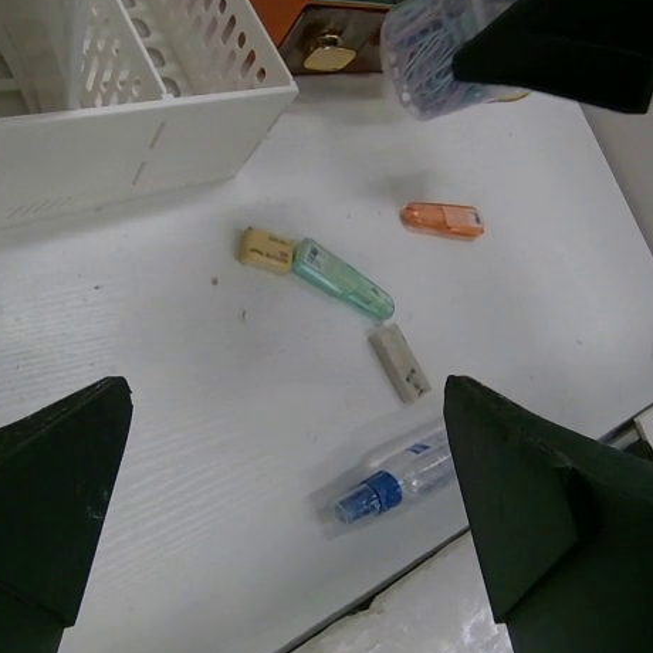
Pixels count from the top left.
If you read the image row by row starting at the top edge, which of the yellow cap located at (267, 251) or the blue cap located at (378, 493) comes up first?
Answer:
the yellow cap
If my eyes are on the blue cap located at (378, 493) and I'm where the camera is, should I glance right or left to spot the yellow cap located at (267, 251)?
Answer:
left
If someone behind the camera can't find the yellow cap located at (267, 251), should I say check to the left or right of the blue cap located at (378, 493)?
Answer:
left
